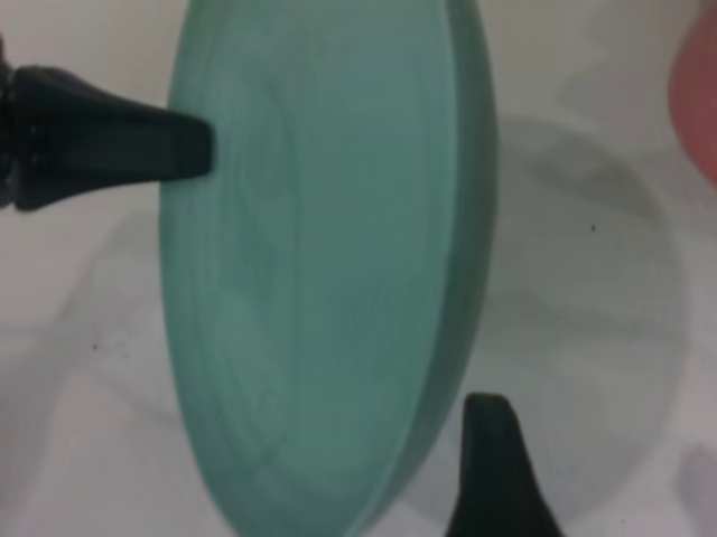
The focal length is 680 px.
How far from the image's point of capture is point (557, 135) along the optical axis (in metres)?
0.349

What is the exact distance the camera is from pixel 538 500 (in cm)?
9.0

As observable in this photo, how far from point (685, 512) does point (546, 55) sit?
23.4 centimetres

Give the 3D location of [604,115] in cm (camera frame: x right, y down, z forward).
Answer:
(12.4, -7.8, 33.8)

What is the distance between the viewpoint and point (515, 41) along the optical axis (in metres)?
0.380

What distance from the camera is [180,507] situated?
0.414 m

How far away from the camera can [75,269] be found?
0.544 m

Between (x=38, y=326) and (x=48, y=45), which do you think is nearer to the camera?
(x=38, y=326)

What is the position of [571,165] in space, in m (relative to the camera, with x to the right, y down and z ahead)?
(0.109, -0.054, 0.340)

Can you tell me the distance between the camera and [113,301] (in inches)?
19.93

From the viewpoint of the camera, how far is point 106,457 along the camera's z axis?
0.463 meters

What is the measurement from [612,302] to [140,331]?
0.317m

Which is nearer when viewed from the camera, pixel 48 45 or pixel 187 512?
pixel 187 512

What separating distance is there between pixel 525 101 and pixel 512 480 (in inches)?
12.00

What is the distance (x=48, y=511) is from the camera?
0.479 m

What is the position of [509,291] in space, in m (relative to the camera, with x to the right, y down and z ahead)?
(0.078, 0.009, 0.339)

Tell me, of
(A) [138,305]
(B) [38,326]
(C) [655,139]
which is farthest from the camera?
(B) [38,326]

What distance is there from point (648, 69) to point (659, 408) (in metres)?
0.163

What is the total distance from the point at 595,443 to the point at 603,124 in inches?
6.05

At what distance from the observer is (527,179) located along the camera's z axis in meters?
0.351

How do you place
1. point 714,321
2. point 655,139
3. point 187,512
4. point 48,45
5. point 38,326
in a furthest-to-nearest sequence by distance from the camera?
point 48,45, point 38,326, point 187,512, point 655,139, point 714,321

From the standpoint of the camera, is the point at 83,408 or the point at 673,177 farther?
the point at 83,408

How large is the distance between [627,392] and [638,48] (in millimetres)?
170
